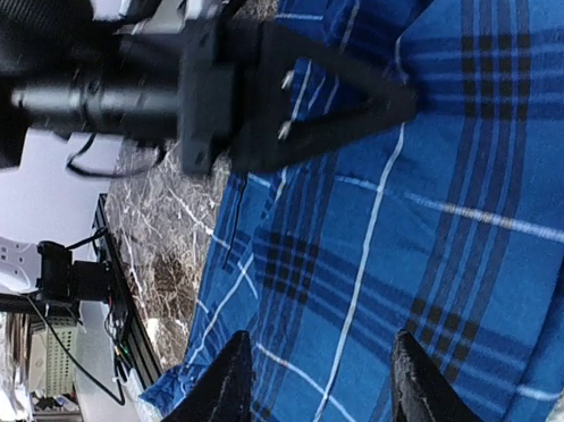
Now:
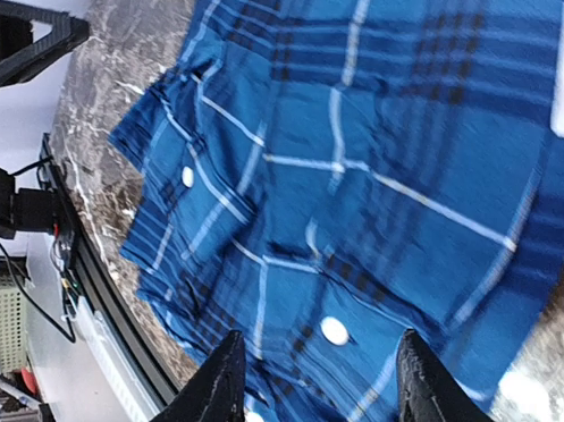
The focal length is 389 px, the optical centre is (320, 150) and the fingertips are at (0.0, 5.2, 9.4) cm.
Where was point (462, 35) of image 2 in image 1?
[453, 338]
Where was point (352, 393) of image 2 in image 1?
out of view
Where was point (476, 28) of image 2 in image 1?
[466, 338]
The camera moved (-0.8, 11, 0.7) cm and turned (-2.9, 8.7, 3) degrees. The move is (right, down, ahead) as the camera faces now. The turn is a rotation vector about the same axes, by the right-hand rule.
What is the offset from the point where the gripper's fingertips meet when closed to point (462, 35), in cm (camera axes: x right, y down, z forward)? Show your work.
Match in image 1: (453, 338)
Lens distortion: too large to triangulate
Estimated depth ≈ 13.8 cm
Right of the camera ≈ 5.5 cm
Down from the camera ≈ -4.4 cm
From the fingertips = (right, down, depth) − fingertips = (5.5, -4.4, 13.8) − (0.0, 5.2, 9.4) = (5.5, -9.6, 4.4) cm
Between the fingers? no
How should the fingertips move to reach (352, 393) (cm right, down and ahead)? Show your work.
Match in image 1: out of view, so can't triangulate
Estimated depth ≈ 14.9 cm
Right of the camera ≈ 1.4 cm
Down from the camera ≈ 10.8 cm
From the fingertips = (right, down, depth) − fingertips = (1.4, 10.8, 14.9) − (0.0, 5.2, 9.4) = (1.4, 5.6, 5.5) cm
Between the fingers? no
